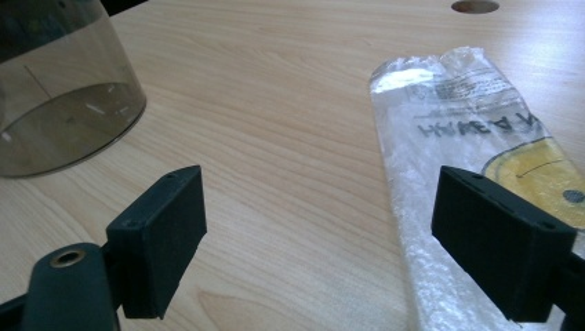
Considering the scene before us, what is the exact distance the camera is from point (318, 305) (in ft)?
0.452

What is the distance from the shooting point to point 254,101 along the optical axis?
268mm

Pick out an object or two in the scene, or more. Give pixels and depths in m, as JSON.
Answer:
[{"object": "plastic bag", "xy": [442, 124], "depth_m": 0.209}]

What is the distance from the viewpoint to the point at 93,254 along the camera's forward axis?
0.060m

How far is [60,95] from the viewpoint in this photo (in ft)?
0.703

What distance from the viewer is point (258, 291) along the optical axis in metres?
0.146

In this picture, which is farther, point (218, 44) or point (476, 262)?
point (218, 44)

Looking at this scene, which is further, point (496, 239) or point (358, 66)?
point (358, 66)

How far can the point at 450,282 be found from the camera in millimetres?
133

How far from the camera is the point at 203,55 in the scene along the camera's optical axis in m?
0.355

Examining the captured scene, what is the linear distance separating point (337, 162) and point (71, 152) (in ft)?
0.677

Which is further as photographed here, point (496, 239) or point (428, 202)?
point (428, 202)

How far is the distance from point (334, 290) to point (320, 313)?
1.3cm

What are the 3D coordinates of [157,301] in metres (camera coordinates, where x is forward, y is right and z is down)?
(0.068, -0.031, 0.031)

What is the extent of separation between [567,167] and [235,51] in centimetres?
31.7

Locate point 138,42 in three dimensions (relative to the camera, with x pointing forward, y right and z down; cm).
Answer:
(42.2, -21.7, -17.4)

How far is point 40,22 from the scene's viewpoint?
19.1 centimetres

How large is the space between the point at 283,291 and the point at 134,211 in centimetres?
9.6
